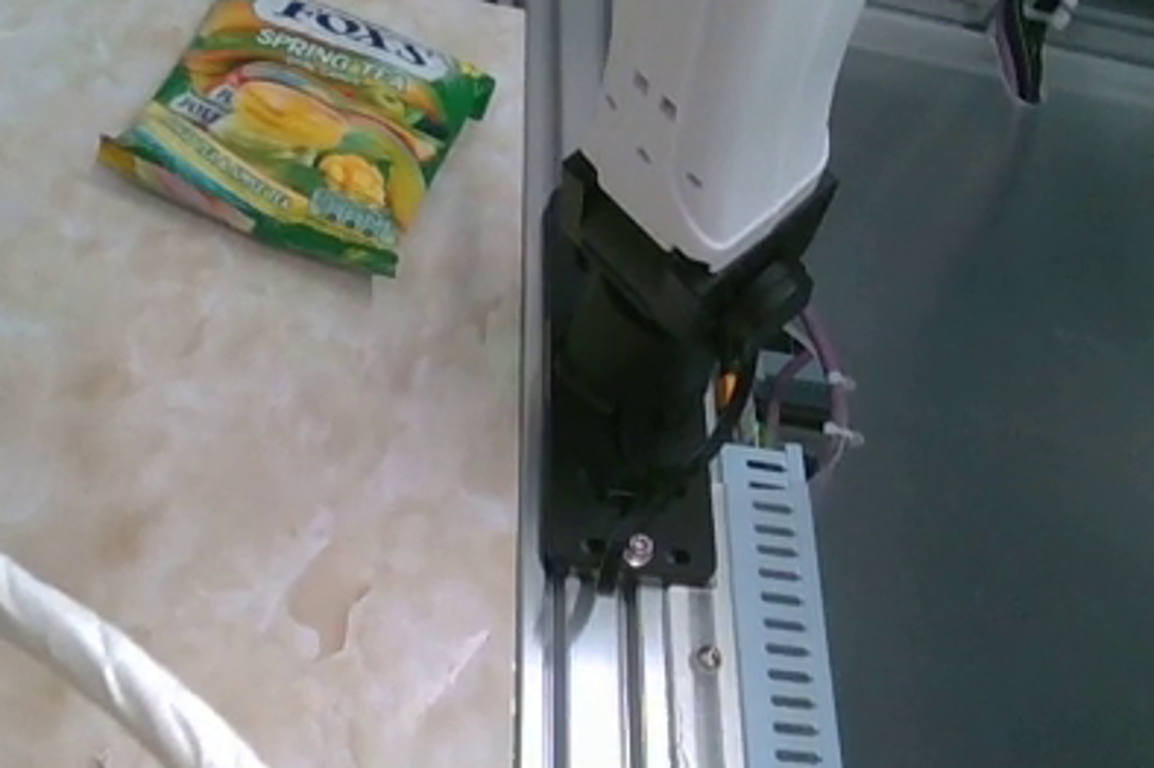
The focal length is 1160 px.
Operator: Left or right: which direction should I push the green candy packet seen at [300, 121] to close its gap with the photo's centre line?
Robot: right
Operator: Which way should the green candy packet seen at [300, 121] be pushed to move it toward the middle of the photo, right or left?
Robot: right
